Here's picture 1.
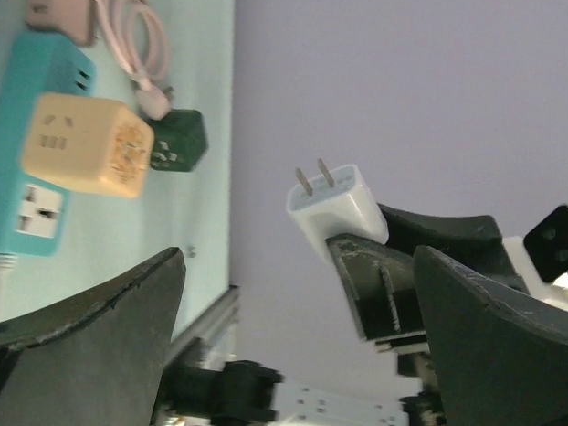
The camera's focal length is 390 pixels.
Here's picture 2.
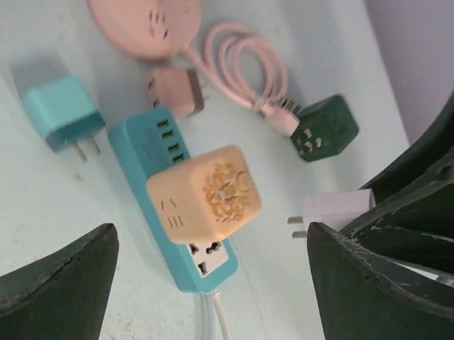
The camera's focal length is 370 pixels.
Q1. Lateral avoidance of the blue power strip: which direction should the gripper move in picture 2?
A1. Right

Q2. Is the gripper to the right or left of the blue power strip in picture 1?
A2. Right

